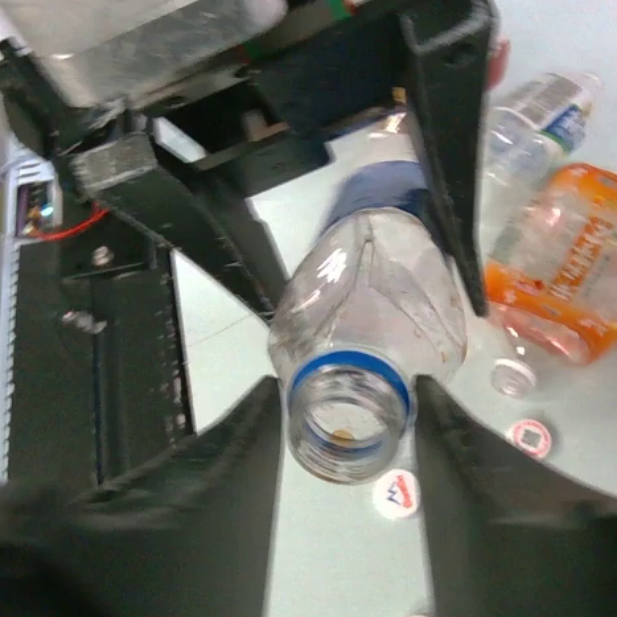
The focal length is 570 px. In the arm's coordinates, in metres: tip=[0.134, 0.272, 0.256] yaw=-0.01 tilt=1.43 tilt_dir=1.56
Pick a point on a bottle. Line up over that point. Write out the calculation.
Bottle: pixel (370, 316)
Spot straight below the gripper: (346, 386)
Offset right in the picture ≈ 0.006 m
Offset up in the picture ≈ 0.017 m
Picture right, in the arm's axes = (cos(yaw), sin(yaw)) = (cos(-0.01), sin(-0.01)) = (1.000, -0.010)
Picture up, in the arm's axes = (-sin(yaw), cos(yaw)) = (0.010, 1.000)
Move = offset right × picture right + offset up × picture up = 0.006 × (1.000, -0.010) + 0.017 × (0.010, 1.000) = (0.006, 0.017) m
Goal = tip + move = (0.134, 0.272) + (0.006, 0.017) = (0.140, 0.289) m
Distance to move = √(0.006² + 0.017²) = 0.018 m
Already lined up (within 0.02 m)? 0.018 < 0.02, so yes
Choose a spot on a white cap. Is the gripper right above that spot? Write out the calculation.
White cap: pixel (397, 501)
Spot straight below the gripper: (346, 386)
Offset right in the picture ≈ 0.035 m
Offset up in the picture ≈ 0.025 m (measured parallel to the ground, though from here the point appears below the landing spot)
Picture right, in the arm's axes = (cos(yaw), sin(yaw)) = (cos(-0.01), sin(-0.01)) = (1.000, -0.010)
Picture up, in the arm's axes = (-sin(yaw), cos(yaw)) = (0.010, 1.000)
Move = offset right × picture right + offset up × picture up = 0.035 × (1.000, -0.010) + 0.025 × (0.010, 1.000) = (0.035, 0.025) m
Goal = tip + move = (0.134, 0.272) + (0.035, 0.025) = (0.169, 0.297) m
Distance to move = √(0.035² + 0.025²) = 0.043 m
Lined up (within 0.02 m)? 0.043 ≥ 0.02, so no
